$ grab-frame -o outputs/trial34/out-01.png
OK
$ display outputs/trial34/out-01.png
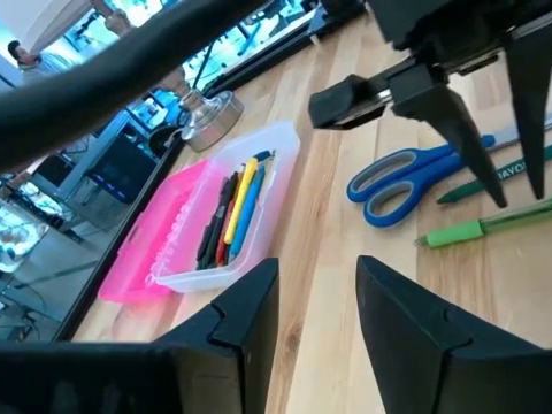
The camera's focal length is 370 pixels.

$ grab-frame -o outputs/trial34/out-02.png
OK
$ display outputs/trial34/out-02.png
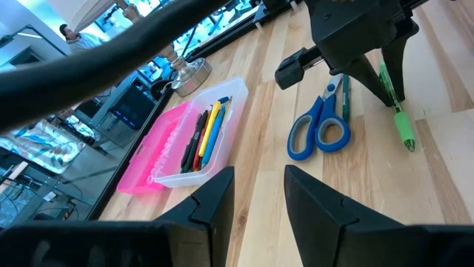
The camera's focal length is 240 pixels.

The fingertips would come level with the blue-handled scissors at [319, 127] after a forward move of 17.6 cm.
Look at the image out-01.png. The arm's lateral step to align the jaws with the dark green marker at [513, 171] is 14.6 cm to the right.
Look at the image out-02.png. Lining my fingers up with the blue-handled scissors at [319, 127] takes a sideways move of 8.6 cm to the right.
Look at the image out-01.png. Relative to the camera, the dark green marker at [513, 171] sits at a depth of 25.3 cm.
